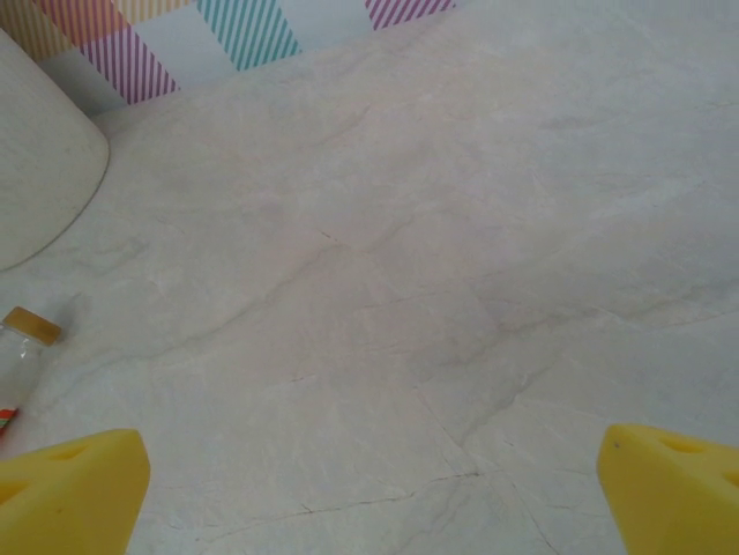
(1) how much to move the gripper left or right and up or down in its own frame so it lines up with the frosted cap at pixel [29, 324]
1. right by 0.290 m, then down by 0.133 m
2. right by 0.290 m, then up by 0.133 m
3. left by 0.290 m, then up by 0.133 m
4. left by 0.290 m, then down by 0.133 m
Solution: 4. left by 0.290 m, then down by 0.133 m
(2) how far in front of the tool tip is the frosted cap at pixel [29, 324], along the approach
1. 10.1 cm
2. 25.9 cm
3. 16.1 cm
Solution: 2. 25.9 cm
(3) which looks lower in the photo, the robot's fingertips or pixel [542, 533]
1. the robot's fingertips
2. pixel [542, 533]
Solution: 2. pixel [542, 533]
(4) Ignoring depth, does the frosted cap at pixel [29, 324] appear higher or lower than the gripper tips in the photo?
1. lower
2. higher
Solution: 2. higher
